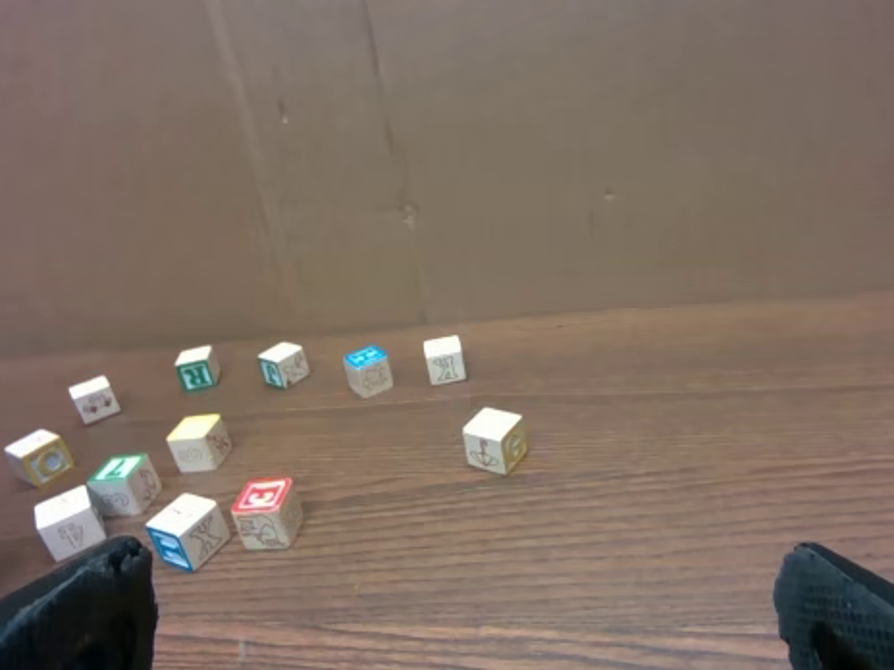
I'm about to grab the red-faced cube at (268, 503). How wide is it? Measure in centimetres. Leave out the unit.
3.9

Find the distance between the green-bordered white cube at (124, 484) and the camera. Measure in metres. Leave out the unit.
0.418

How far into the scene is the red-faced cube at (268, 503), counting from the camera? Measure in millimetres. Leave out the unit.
369

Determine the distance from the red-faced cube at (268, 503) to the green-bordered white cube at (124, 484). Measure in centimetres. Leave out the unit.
12.4

